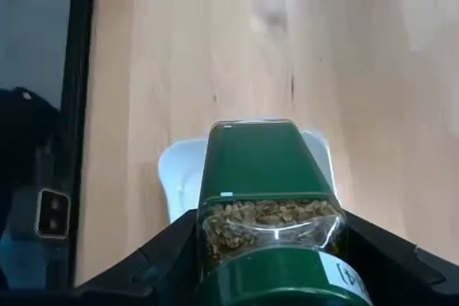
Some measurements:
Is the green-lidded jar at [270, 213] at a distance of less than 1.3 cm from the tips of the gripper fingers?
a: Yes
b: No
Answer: b
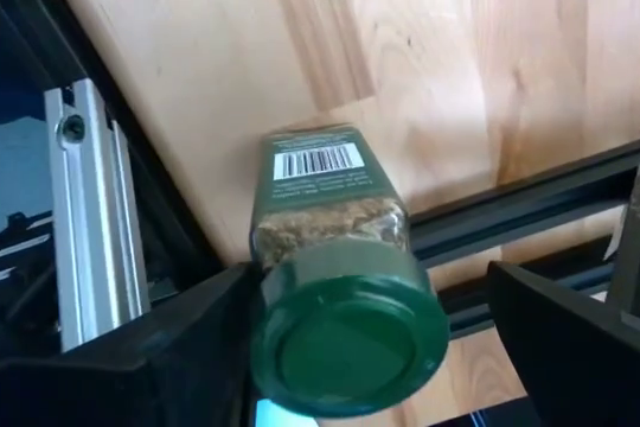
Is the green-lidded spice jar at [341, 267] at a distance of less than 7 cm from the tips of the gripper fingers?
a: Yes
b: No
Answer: a
